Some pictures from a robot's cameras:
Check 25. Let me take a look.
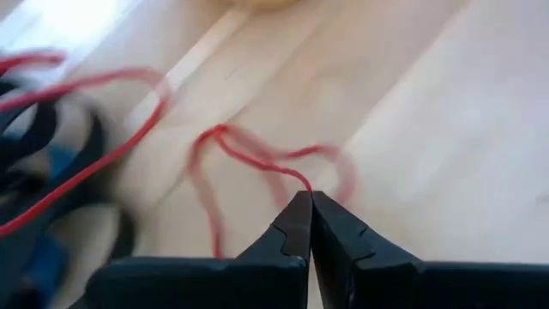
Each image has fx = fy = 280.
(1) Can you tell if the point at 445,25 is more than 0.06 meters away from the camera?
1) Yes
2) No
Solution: 1
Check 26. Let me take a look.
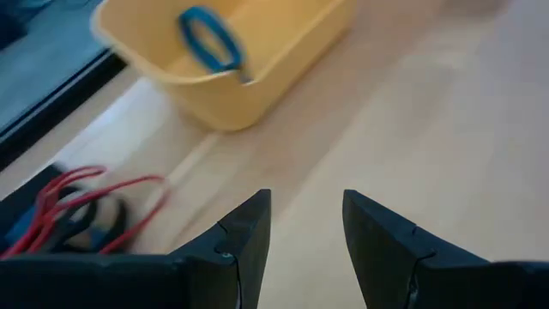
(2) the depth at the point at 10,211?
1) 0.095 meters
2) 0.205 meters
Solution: 2
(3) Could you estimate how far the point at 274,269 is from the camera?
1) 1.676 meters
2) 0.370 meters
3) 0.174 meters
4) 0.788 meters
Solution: 3
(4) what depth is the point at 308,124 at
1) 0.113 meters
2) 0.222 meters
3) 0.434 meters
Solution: 2
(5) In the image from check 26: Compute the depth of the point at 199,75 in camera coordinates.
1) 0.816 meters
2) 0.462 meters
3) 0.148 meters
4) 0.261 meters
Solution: 4
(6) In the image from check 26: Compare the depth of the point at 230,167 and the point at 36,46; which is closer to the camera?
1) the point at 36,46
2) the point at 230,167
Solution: 2
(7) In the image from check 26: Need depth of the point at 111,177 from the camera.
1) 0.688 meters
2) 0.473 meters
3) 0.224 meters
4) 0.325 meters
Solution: 3
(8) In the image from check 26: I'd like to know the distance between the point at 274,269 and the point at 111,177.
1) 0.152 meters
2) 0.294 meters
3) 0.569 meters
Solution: 1
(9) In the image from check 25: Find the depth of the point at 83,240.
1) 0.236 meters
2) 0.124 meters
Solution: 2
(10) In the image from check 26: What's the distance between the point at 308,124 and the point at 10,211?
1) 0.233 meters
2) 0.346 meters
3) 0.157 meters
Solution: 1
